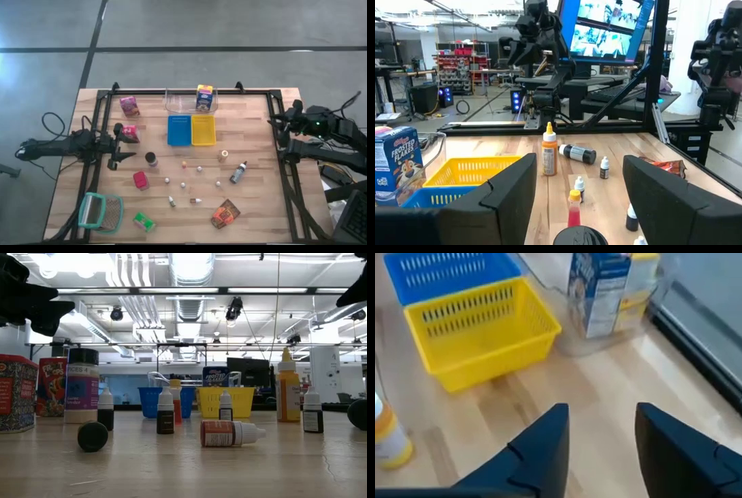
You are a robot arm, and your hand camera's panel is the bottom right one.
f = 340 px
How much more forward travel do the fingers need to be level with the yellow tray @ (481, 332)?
~34 cm
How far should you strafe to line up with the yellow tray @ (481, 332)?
14 cm to the left
